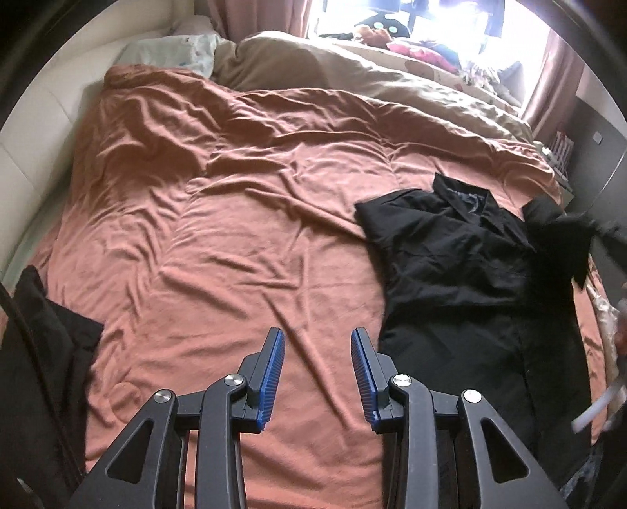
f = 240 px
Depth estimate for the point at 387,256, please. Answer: I'd estimate 0.313 m.
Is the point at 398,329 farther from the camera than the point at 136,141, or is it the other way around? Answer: That's the point at 136,141.
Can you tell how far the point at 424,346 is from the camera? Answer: About 0.247 m.
